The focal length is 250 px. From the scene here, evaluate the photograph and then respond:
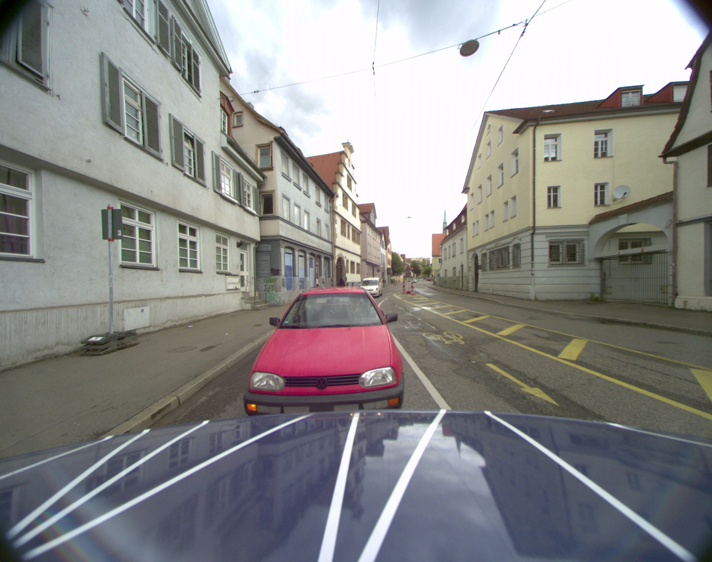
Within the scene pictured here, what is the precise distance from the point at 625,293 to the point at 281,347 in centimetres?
2046

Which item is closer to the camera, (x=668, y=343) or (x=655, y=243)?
(x=668, y=343)

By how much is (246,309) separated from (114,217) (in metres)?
7.25

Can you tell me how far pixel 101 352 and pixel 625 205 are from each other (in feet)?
76.9

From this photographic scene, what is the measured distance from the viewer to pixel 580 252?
1533 centimetres

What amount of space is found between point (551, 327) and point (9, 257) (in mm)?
13249

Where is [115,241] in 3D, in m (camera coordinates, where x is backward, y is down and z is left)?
(-5.25, -0.81, 4.95)

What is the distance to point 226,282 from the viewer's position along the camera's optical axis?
35.4 ft

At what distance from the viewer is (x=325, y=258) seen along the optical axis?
22538 millimetres

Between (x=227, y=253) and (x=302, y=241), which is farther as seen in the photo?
(x=302, y=241)

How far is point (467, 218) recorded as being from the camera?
1172 inches

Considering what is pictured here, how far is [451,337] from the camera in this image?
697 centimetres

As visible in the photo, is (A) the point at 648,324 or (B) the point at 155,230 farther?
(A) the point at 648,324

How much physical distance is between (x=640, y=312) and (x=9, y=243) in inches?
754

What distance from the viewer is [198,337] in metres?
7.20

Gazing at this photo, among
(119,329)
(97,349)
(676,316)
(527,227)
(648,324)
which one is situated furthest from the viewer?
(527,227)

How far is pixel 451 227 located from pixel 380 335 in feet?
127

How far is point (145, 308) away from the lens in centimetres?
674

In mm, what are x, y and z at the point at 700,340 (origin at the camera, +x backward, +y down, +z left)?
(-6456, 1549, -8948)

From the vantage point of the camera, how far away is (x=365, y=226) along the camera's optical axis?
37.5 metres

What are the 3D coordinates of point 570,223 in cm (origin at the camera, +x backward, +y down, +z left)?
(-1497, -344, -1276)

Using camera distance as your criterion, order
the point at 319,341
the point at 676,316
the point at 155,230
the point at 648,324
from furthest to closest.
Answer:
1. the point at 676,316
2. the point at 648,324
3. the point at 155,230
4. the point at 319,341

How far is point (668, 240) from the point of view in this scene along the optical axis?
10816 millimetres
